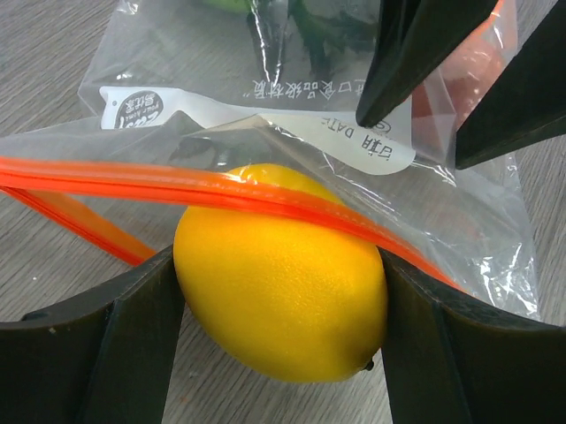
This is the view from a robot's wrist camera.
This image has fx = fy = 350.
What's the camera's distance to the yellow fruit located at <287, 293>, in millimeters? 96 mm.
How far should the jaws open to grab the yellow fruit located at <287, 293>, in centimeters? 6.5 cm.
